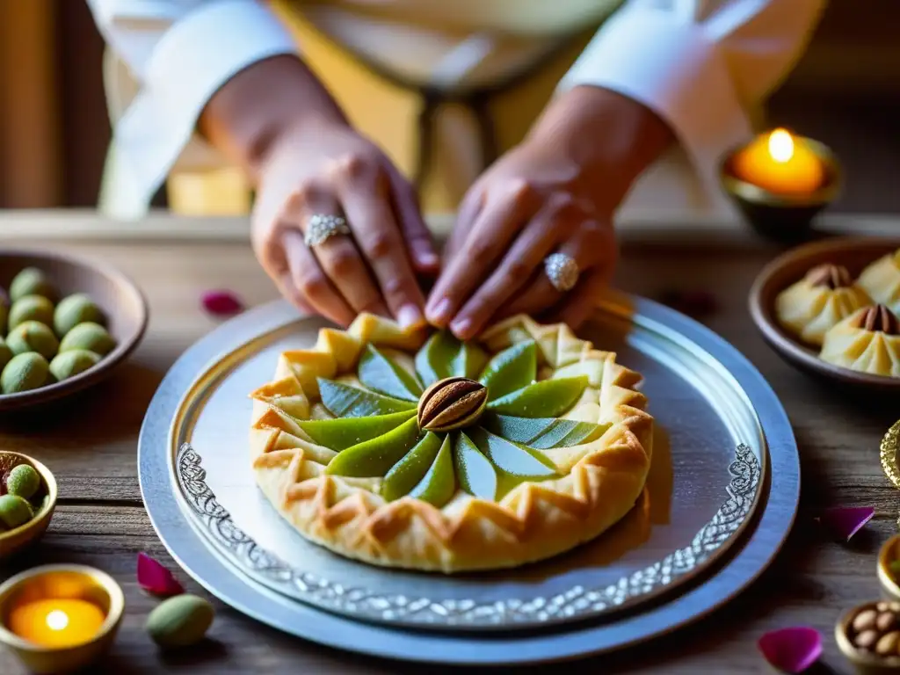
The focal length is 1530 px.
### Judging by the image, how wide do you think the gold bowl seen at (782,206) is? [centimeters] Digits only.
7.2

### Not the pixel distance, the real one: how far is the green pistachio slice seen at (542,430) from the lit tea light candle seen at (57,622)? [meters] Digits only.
0.264

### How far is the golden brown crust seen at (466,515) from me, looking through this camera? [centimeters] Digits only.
72.1

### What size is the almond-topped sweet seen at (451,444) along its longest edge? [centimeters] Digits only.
20.4

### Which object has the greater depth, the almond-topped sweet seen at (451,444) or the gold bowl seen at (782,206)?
gold bowl

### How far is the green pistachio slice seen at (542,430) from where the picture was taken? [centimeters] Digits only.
80.1

